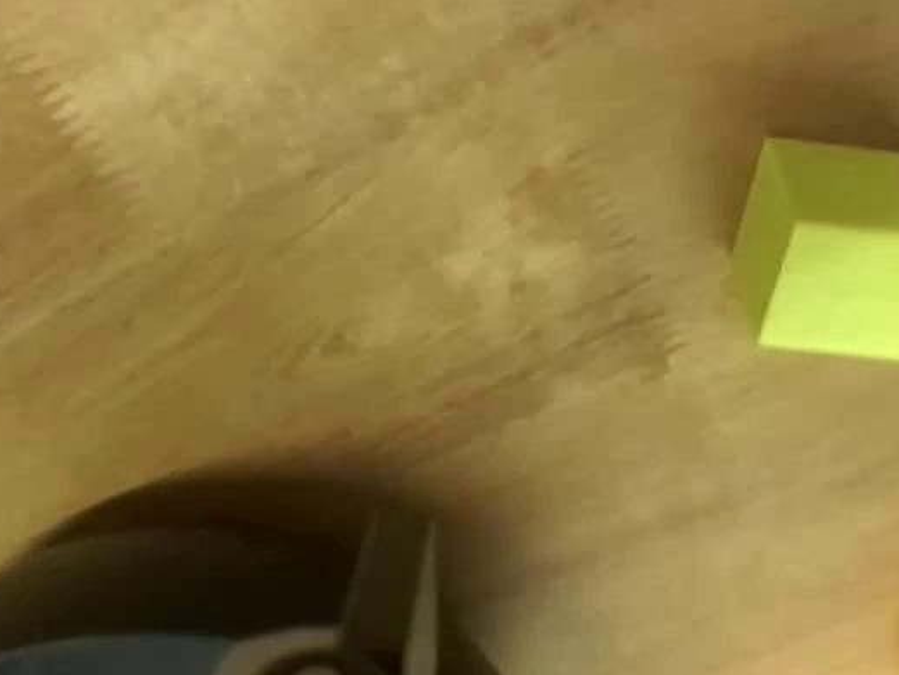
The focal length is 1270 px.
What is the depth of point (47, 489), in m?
0.29
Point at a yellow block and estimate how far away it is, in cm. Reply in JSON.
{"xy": [844, 249], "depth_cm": 24.0}
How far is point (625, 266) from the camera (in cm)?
27.0
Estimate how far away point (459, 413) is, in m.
0.29
